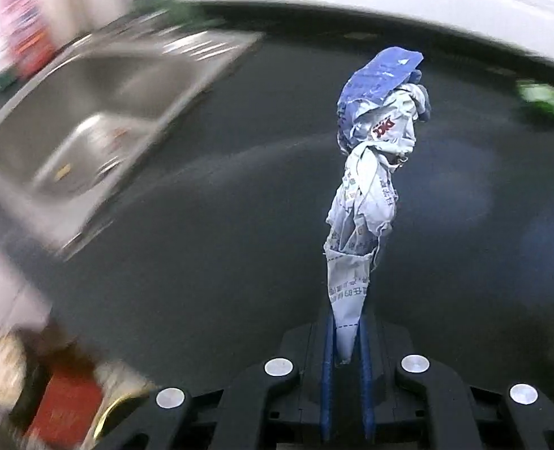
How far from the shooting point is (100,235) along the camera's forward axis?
1.029 feet

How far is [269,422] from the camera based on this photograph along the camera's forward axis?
6.6cm

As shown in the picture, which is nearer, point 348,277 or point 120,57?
point 348,277

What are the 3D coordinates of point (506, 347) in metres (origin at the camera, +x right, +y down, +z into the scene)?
(0.163, 0.093, 0.203)

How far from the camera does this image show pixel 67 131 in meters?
0.675

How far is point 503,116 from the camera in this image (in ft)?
1.091

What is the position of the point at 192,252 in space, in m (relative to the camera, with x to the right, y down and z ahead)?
(-0.072, 0.023, 0.289)

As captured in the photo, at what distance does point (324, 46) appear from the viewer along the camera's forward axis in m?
0.451

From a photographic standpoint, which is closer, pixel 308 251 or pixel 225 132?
pixel 308 251

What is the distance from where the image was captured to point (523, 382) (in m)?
0.185

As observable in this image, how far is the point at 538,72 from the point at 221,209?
45.8 centimetres

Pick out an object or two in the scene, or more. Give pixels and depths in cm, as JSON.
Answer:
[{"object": "crumpled blue-and-white wrapper", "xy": [374, 185], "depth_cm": 10.9}, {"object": "black counter", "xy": [204, 242], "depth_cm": 29.2}, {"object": "steel sink", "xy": [97, 118], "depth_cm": 70.4}]

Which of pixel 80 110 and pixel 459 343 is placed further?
pixel 80 110

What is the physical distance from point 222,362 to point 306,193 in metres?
0.159

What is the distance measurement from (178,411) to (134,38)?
65.5cm

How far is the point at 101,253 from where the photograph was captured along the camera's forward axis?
0.301m

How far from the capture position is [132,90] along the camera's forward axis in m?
0.617

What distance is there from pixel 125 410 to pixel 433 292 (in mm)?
508
